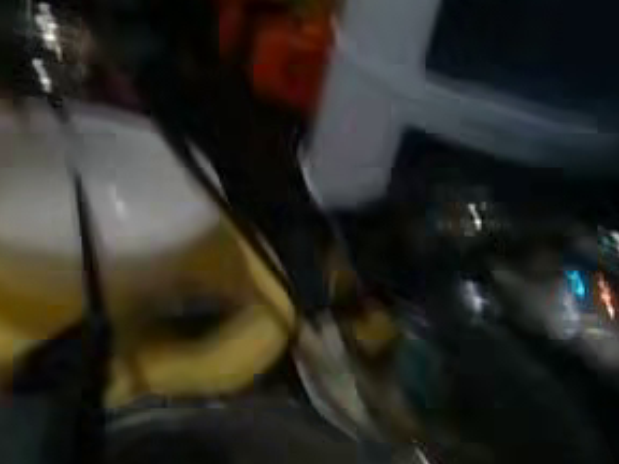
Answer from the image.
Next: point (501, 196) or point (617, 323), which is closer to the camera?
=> Point (617, 323)
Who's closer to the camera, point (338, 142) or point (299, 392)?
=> Point (299, 392)
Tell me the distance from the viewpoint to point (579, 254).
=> ~43 centimetres
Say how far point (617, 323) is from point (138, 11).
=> ~58 centimetres
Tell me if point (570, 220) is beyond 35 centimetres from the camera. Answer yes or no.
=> Yes
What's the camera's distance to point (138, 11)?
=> ~82 centimetres
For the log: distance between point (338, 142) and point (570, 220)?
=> ~15 centimetres
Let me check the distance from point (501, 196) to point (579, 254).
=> ~5 centimetres
